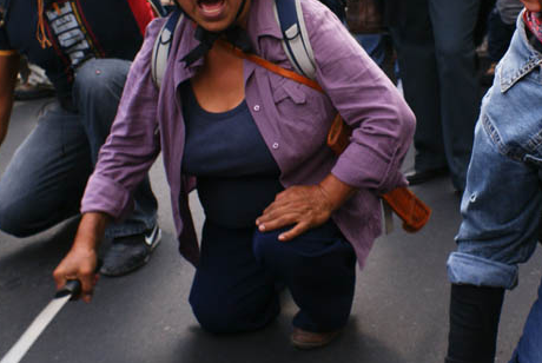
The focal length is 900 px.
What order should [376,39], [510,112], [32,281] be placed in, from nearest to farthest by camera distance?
1. [510,112]
2. [32,281]
3. [376,39]

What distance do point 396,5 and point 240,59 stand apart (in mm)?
1284

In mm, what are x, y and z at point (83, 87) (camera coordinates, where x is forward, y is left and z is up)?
(3458, 700, 355)

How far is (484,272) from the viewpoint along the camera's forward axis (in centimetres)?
194

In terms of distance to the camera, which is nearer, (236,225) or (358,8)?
(236,225)

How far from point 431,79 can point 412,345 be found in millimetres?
1475

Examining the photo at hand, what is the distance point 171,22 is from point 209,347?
1.05 m

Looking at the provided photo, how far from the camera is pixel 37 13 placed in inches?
136

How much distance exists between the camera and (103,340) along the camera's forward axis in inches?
123

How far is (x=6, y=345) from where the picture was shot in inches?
125

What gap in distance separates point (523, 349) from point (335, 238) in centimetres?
74

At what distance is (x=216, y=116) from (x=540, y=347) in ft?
3.90

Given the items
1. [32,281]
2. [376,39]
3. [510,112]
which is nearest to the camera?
[510,112]

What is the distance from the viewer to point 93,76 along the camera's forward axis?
135 inches

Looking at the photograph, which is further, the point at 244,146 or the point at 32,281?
the point at 32,281

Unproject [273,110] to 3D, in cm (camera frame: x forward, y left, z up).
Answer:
(264, -1, 21)

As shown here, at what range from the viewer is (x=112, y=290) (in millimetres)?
3458

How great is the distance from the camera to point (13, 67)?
3583 mm

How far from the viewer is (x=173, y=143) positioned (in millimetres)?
2727

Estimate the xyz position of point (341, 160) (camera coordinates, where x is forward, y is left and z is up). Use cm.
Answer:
(256, -20, 6)

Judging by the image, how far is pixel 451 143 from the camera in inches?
151

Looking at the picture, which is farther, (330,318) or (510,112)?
(330,318)

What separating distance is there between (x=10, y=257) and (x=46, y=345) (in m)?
0.88
